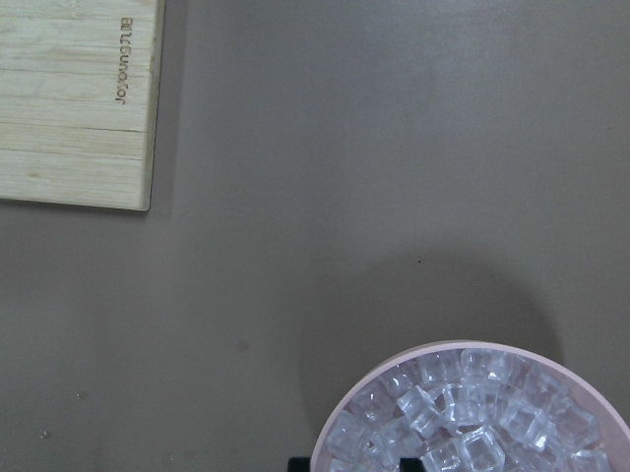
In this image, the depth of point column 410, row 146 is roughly 0.363 m.
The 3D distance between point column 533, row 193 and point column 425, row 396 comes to 0.177 m.
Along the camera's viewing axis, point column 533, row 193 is 0.352 m out.
